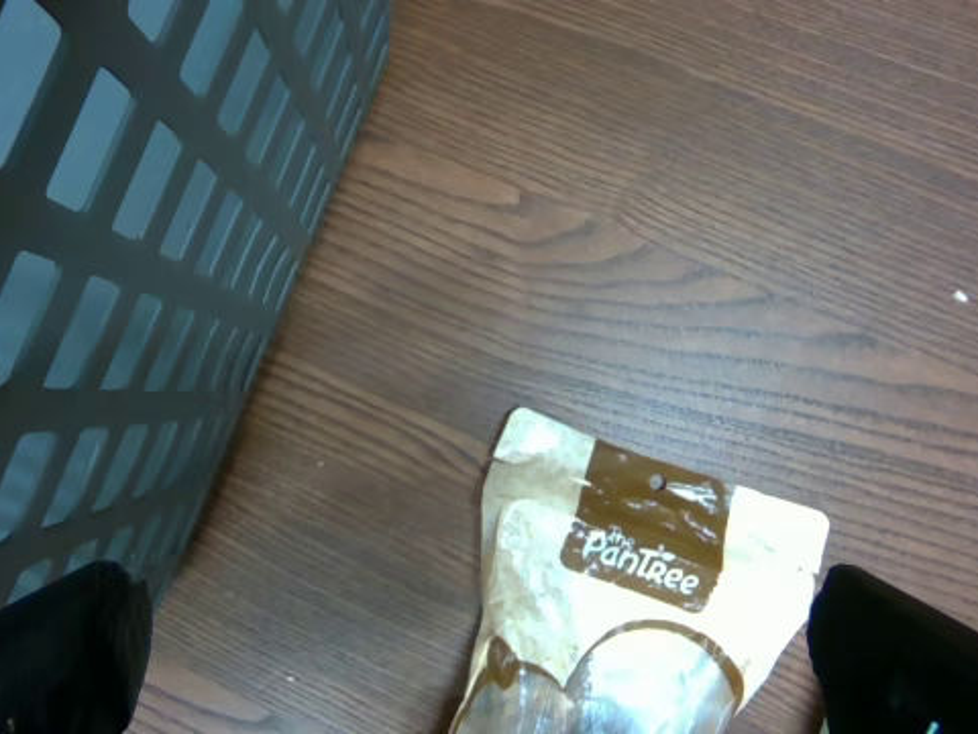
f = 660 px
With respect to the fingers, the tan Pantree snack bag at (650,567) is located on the right.
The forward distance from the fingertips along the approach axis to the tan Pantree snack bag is 158 mm.
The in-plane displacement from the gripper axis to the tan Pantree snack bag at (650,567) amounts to 88 mm to the right and 140 mm down.
